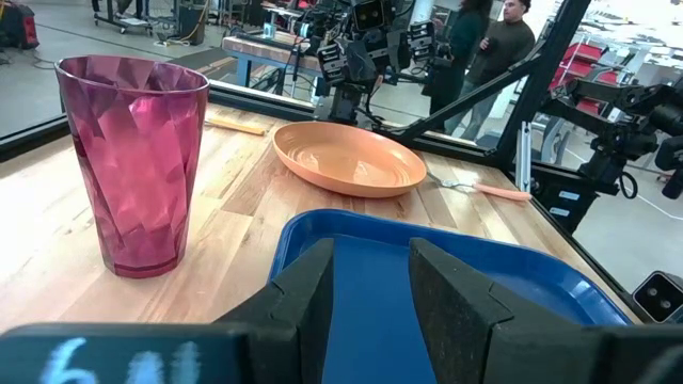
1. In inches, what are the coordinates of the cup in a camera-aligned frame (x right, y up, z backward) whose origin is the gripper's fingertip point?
-5.3, 3.0, -3.7
